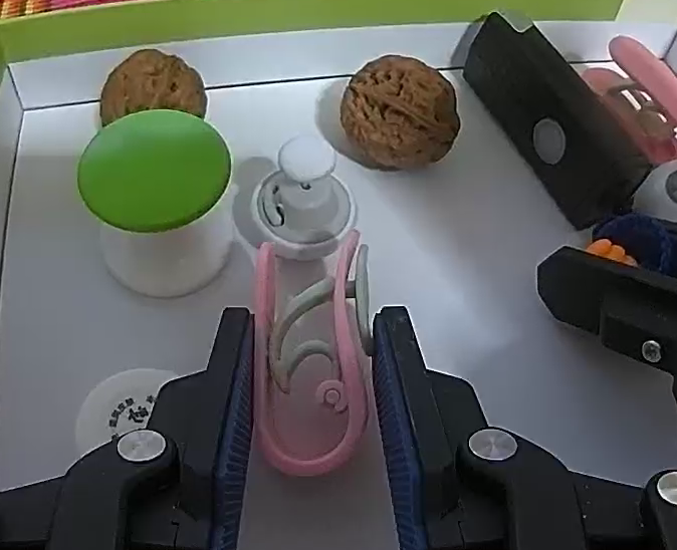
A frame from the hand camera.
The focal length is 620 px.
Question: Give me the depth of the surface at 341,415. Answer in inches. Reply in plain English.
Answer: The camera is 4.5 inches from the surface at 341,415.

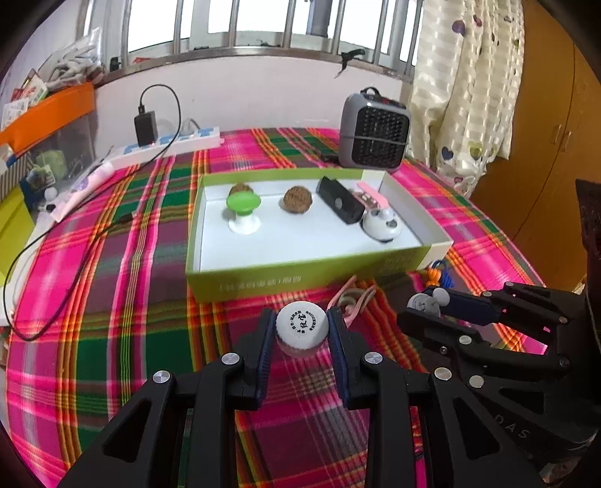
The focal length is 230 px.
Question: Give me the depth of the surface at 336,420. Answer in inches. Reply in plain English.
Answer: The camera is 4.6 inches from the surface at 336,420.

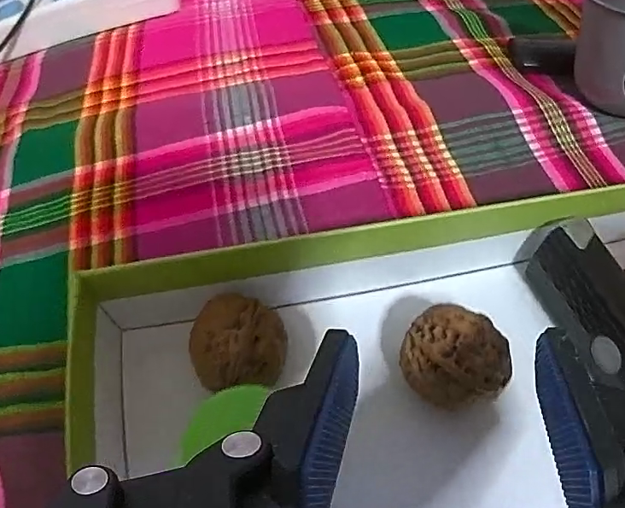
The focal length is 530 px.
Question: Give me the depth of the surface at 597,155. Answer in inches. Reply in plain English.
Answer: The camera is 8.0 inches from the surface at 597,155.

